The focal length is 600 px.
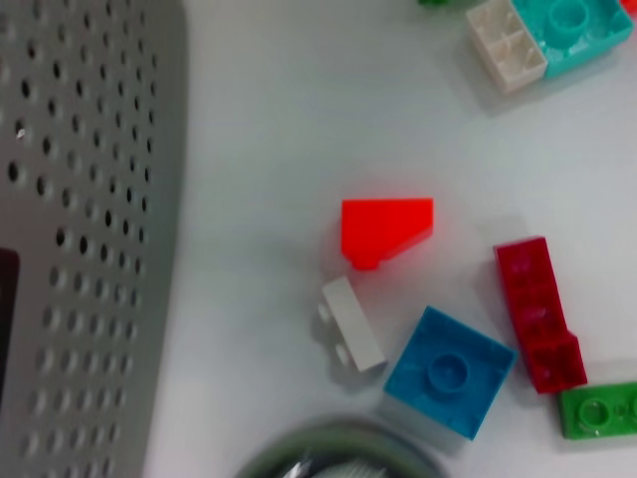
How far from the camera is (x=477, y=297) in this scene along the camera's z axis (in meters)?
0.206

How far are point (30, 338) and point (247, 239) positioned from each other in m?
0.096

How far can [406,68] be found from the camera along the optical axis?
9.02 inches

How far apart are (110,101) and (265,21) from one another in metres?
0.094

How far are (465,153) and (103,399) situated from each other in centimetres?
14.5

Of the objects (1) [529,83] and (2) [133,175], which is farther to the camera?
(1) [529,83]

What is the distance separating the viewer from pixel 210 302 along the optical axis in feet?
0.734

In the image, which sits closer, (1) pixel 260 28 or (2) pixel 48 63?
(2) pixel 48 63

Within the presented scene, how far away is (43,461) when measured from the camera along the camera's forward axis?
15.0 centimetres

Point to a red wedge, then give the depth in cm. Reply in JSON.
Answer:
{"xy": [385, 228], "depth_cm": 20.2}

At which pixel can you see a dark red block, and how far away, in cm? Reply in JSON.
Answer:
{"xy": [538, 313], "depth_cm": 19.3}

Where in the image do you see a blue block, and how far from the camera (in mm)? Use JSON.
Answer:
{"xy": [449, 371], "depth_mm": 195}

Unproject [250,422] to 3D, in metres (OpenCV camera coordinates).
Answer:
(-0.021, 0.062, 0.211)

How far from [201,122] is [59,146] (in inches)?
3.74

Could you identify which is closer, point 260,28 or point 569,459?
point 569,459

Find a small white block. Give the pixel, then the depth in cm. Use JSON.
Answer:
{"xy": [350, 324], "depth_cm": 19.9}

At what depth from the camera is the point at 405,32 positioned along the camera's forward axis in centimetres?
23.3

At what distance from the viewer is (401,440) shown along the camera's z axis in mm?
201

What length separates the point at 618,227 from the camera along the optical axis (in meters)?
0.203

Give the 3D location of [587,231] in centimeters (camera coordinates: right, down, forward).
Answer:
(9.2, -0.4, 20.4)

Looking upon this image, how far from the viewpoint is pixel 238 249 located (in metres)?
0.226
